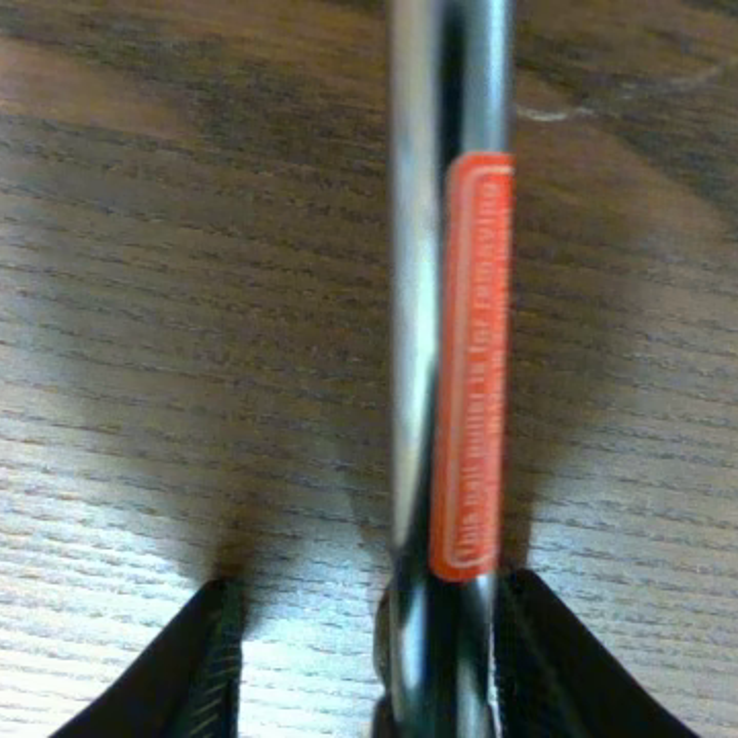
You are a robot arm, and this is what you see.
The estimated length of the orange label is 5 centimetres.
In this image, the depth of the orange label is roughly 8 centimetres.
